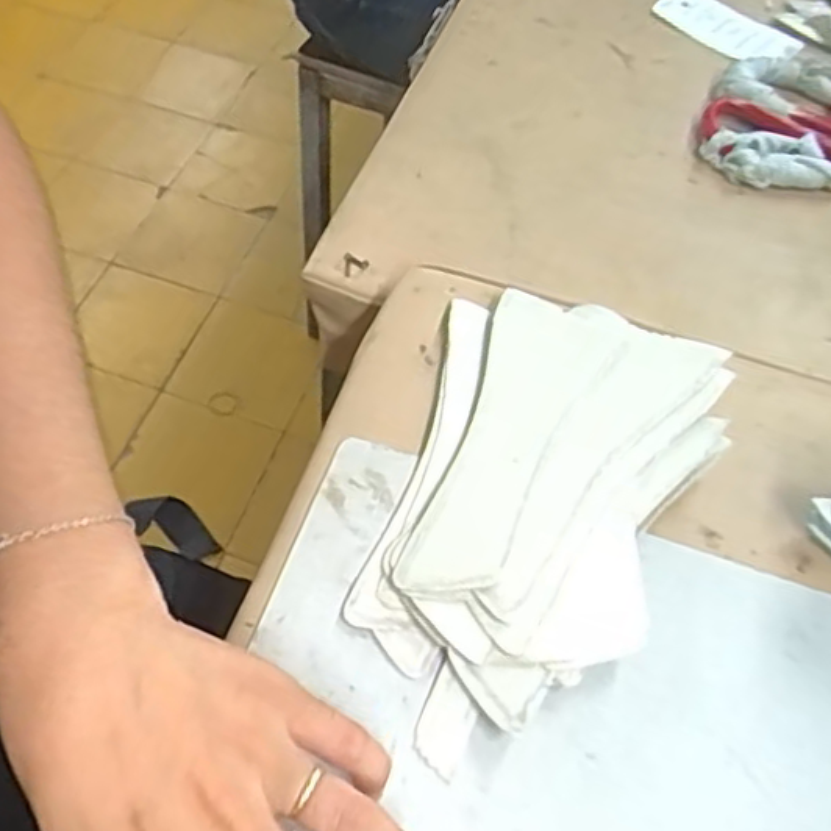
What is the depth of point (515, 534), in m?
0.349
